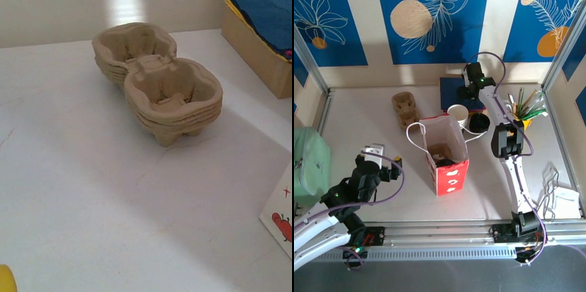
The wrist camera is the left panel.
TCP lateral offset to the cardboard box at pixel [276, 70]:
Right by 0.160 m.
jaw tips to the cardboard box at pixel [276, 70] forward along the approach axis:
0.379 m.
